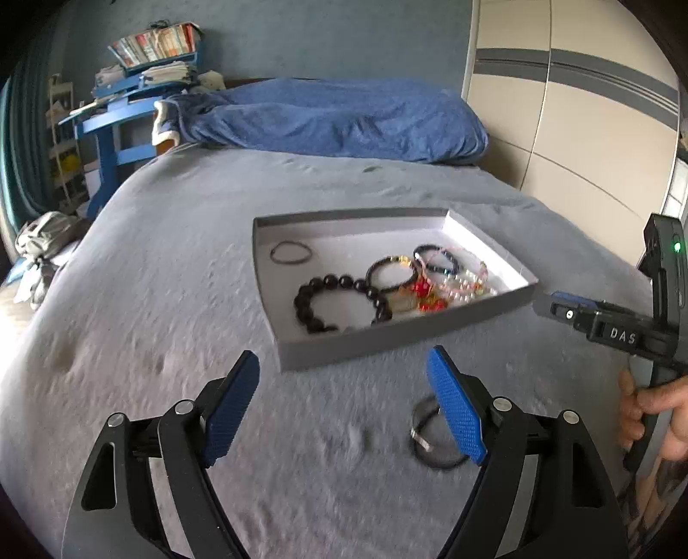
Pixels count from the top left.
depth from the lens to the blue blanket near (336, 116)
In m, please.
0.870

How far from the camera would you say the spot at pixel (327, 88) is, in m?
0.956

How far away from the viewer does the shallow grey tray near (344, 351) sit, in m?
0.182

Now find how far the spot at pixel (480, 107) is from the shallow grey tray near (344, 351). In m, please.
2.114

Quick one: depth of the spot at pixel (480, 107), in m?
1.451

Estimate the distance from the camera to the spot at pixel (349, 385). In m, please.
0.176

